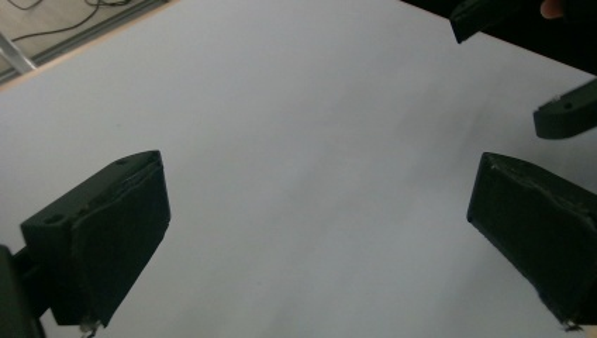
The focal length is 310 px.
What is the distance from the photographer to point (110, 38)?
35.3 centimetres

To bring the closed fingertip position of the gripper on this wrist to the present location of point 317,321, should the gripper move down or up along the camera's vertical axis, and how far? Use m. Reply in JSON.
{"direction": "down", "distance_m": 0.094}

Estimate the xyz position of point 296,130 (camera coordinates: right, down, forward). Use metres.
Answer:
(-0.002, -0.035, 0.278)

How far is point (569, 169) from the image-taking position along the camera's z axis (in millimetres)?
256

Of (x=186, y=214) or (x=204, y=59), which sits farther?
(x=204, y=59)

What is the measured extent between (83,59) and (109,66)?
35 millimetres

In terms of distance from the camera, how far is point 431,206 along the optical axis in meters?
0.236

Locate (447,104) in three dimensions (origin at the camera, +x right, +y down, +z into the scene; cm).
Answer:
(14.4, -6.3, 29.6)

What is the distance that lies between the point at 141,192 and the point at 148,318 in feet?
0.517

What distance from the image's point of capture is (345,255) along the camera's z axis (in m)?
0.215

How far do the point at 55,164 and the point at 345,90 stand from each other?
10.55 inches

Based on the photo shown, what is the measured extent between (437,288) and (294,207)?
0.113 m

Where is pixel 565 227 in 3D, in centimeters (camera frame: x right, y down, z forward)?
(5.4, 1.2, 6.1)

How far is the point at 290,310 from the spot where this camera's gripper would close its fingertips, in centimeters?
12.3

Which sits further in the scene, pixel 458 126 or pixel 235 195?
pixel 458 126

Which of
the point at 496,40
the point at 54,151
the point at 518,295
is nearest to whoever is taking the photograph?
the point at 518,295

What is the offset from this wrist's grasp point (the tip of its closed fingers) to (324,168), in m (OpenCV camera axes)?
(0.012, -0.003, 0.144)

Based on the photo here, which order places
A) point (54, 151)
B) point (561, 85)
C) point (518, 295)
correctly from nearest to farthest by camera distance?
point (518, 295) < point (54, 151) < point (561, 85)

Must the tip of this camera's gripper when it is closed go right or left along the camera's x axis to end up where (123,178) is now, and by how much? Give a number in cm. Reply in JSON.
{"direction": "left", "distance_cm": 5.2}

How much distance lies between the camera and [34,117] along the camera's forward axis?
285 millimetres

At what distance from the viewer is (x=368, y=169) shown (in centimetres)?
25.5

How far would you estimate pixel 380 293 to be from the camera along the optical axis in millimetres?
202

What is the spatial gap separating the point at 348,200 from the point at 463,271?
0.093m

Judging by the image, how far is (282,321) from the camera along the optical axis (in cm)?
19.2

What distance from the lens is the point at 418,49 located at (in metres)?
0.342
